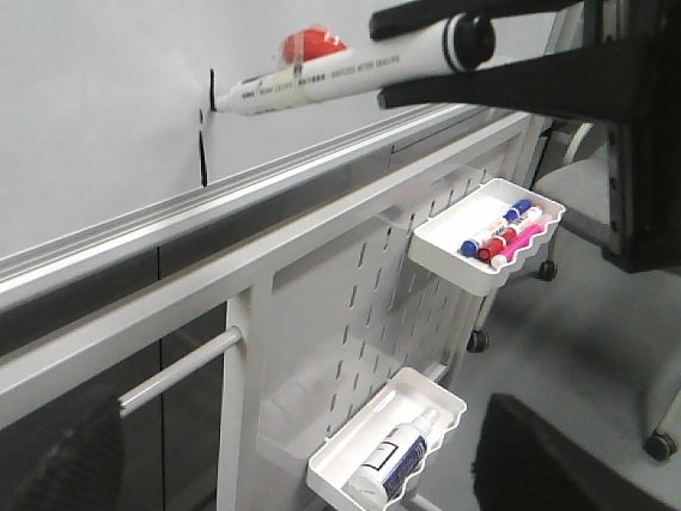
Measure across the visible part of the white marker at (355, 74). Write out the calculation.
Real size: about 1.5 cm
Edges: (348, 49), (361, 93)
Apparent size = sqrt((361 - 348)^2 + (93 - 49)^2) = 46 px
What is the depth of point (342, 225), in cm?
40.9
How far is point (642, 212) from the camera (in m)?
0.179
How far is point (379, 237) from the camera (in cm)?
49.4
